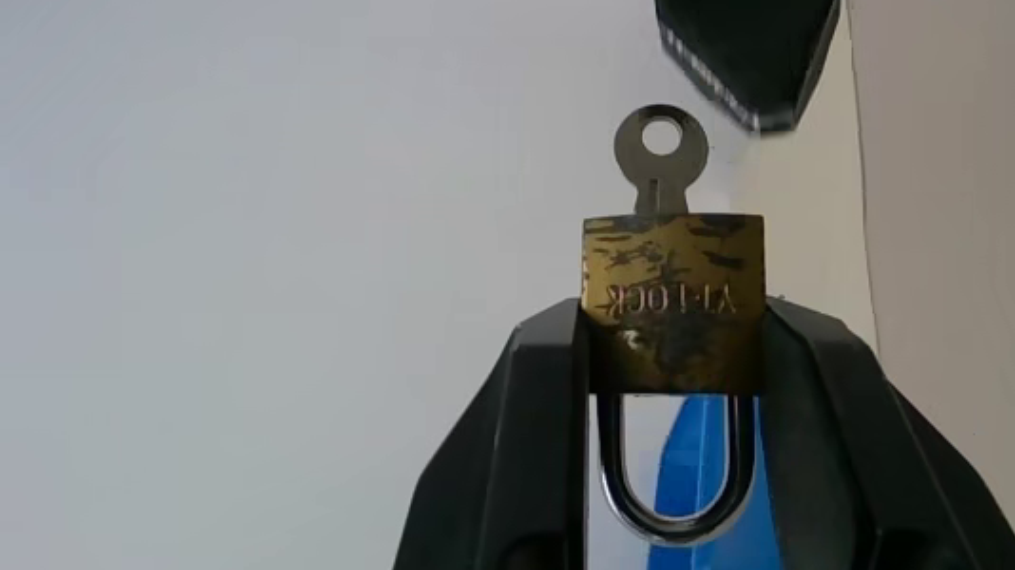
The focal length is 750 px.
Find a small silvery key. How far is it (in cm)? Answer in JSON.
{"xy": [658, 154], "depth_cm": 11.2}
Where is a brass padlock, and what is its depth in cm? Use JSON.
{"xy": [671, 301], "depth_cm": 9.4}
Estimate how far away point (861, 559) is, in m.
0.063
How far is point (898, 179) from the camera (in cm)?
40.4
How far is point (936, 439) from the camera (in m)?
0.069
